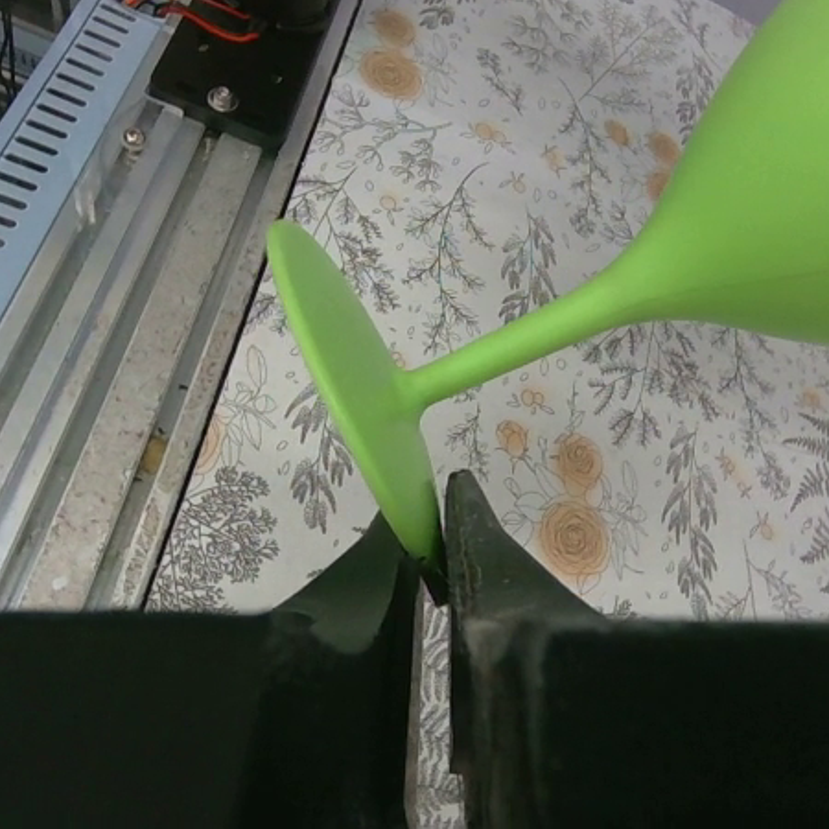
Q: Which way to the metal rail located at (46, 258) from the tool tip, left or right?
A: Left
Q: Along the direction of approach, how far does the metal rail located at (46, 258) lie ahead of the tips?
A: 16.3 cm
